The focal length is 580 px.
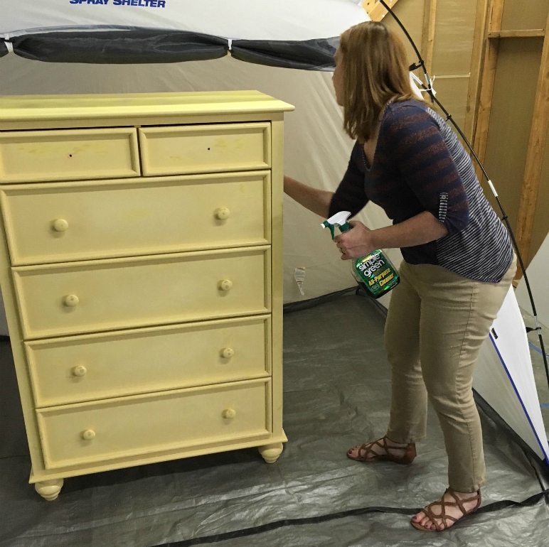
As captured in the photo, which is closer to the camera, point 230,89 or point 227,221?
point 227,221

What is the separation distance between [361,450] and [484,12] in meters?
2.36

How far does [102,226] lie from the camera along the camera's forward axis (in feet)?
4.71

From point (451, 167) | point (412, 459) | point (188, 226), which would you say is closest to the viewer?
point (451, 167)

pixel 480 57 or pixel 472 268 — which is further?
pixel 480 57

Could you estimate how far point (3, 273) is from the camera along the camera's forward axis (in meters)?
1.41

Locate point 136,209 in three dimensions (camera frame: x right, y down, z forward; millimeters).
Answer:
(-339, -157, 1438)

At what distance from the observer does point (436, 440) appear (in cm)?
190

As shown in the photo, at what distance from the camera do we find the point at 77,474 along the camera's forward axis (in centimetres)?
164

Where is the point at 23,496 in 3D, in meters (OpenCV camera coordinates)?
(-0.72, 0.64, 1.67)

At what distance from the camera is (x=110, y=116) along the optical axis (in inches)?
52.9

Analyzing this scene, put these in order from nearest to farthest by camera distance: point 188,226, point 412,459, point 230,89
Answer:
point 188,226, point 412,459, point 230,89

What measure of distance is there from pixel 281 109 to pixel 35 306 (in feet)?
2.58

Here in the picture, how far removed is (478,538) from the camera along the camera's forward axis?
59.7 inches

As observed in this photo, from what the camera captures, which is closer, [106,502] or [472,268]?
[472,268]

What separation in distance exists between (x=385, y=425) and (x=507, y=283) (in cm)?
78

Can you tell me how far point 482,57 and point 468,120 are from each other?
0.32 meters

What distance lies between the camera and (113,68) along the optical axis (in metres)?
2.22

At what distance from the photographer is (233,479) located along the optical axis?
1.74m

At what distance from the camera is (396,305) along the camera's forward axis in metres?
1.60

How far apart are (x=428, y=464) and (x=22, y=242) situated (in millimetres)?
1322

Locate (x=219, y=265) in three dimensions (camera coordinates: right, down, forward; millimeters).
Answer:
(-145, -22, 1537)

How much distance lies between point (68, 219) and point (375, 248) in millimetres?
741
